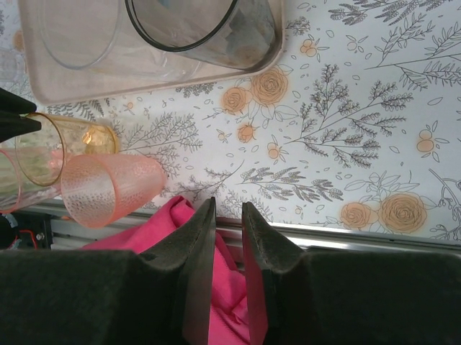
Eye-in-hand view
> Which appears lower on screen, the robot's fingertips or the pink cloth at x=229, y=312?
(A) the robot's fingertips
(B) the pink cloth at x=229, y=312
B
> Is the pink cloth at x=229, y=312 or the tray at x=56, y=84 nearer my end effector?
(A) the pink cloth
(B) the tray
A
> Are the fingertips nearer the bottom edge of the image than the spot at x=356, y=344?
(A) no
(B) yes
A
